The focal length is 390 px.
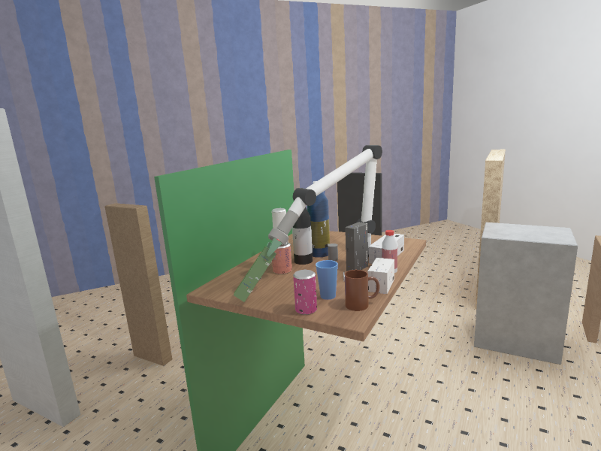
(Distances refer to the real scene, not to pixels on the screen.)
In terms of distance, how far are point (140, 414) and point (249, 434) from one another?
1.980 feet

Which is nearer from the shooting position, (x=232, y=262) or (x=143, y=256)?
(x=232, y=262)

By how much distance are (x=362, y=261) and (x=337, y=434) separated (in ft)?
2.973

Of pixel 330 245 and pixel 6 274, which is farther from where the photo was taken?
pixel 6 274

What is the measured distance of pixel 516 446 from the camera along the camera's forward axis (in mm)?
1696

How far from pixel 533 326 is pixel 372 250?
4.410 feet

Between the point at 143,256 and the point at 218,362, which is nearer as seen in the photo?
the point at 218,362

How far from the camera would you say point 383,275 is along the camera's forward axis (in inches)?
49.48

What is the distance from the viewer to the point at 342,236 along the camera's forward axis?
6.219ft

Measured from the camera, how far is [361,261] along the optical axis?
1.470 meters

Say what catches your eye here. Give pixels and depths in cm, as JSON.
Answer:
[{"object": "box", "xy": [254, 274], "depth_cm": 121.0}, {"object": "can", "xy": [305, 292], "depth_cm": 114.2}, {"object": "cup", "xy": [327, 278], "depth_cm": 122.8}]

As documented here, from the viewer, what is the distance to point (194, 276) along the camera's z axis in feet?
4.719

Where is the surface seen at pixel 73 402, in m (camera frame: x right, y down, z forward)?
(-1.155, 0.902, 1.996)

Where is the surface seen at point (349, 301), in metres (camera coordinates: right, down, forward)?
(0.148, 0.229, 1.175)

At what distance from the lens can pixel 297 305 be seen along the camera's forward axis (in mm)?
1165

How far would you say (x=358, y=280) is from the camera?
1.146 meters

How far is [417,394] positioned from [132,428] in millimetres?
1447

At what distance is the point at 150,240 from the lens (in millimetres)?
2240
